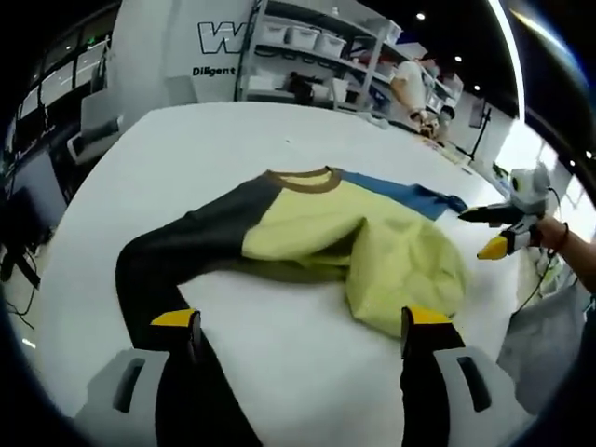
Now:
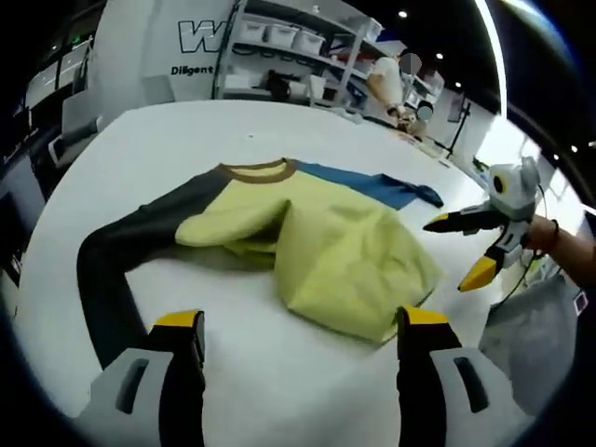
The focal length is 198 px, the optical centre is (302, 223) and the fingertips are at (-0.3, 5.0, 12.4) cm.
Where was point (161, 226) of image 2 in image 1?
[216, 236]
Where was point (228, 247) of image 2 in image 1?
[298, 260]
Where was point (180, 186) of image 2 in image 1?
[227, 193]
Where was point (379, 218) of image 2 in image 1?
[420, 229]
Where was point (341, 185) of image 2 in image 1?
[383, 196]
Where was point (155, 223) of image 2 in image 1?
[209, 232]
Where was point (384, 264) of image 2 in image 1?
[434, 275]
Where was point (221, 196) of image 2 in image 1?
[274, 206]
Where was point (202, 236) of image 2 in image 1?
[270, 248]
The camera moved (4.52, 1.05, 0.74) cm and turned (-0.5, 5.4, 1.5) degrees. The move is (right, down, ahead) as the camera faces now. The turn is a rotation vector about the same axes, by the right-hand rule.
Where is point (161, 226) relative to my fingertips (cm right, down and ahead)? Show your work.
Same point in image 1: (216, 236)
Lens distortion: too large to triangulate
Depth ≈ 15.6 cm
Right of the camera ≈ -13.6 cm
Down from the camera ≈ 0.3 cm
Offset = (right, down, depth) - fingertips = (-13.6, 0.3, 15.6) - (-0.3, 5.0, 12.4) = (-13.3, -4.7, 3.2) cm
Between the fingers? no
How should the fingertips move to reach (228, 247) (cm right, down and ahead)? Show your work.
Same point in image 1: (298, 260)
Lens distortion: too large to triangulate
Depth ≈ 16.8 cm
Right of the camera ≈ -6.6 cm
Down from the camera ≈ 2.1 cm
Offset = (right, down, depth) - fingertips = (-6.6, 2.1, 16.8) - (-0.3, 5.0, 12.4) = (-6.3, -2.9, 4.4) cm
Between the fingers? no
